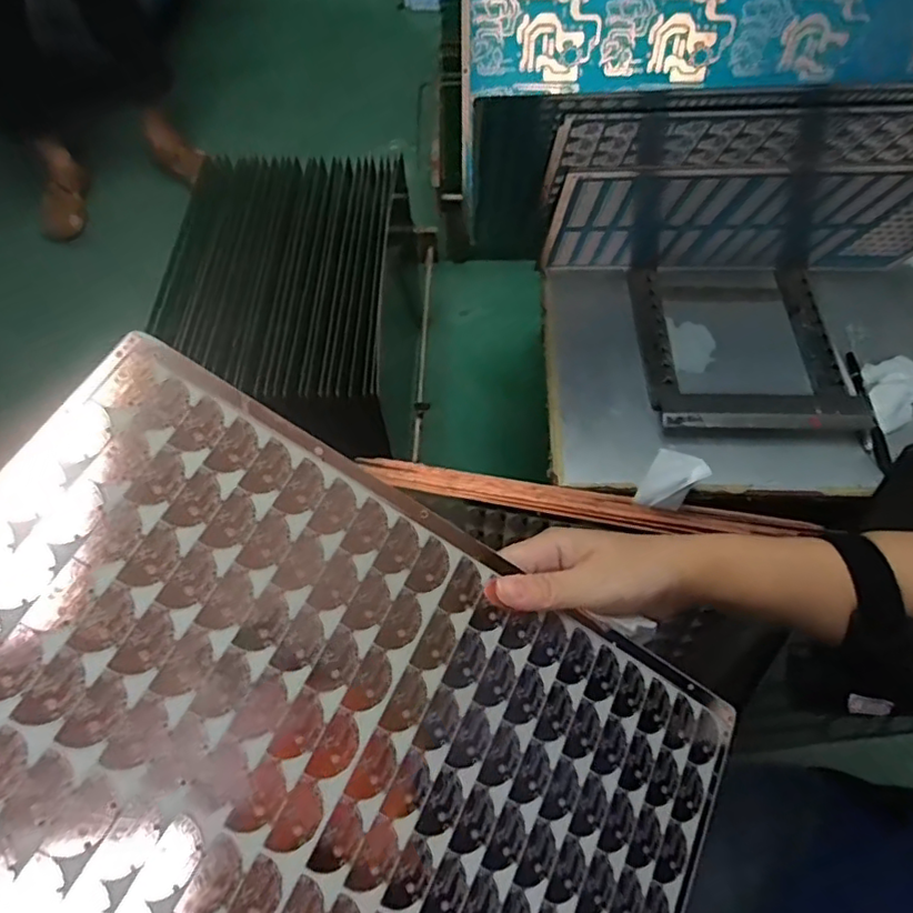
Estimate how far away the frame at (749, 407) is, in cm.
65.6
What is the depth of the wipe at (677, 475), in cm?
55.6
